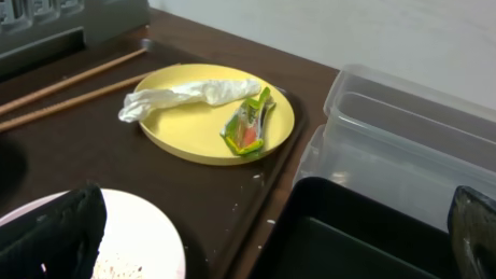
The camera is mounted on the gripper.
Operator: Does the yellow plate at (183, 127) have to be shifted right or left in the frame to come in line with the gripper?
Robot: Right.
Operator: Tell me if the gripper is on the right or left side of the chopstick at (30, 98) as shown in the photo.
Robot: Right.
